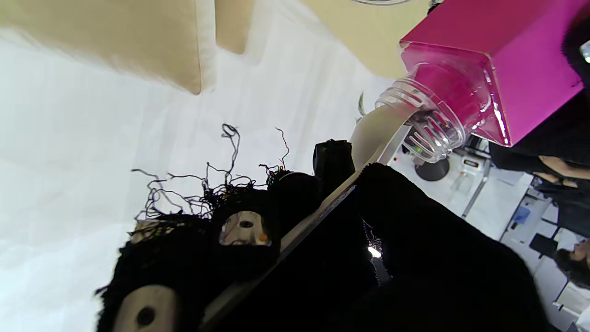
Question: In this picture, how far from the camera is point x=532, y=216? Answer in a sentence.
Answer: Point x=532, y=216 is at a depth of 2994 millimeters.

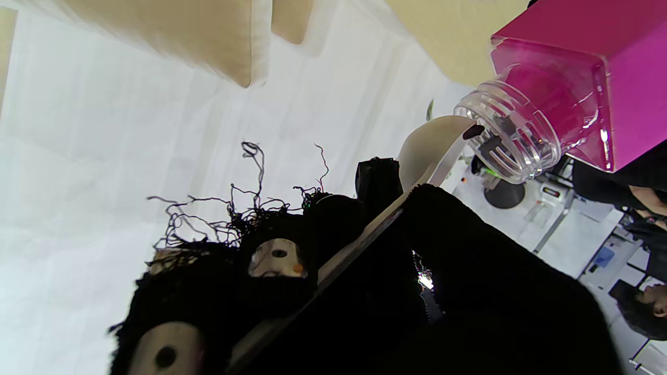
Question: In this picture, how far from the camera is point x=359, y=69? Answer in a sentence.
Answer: Point x=359, y=69 is at a depth of 607 millimeters.

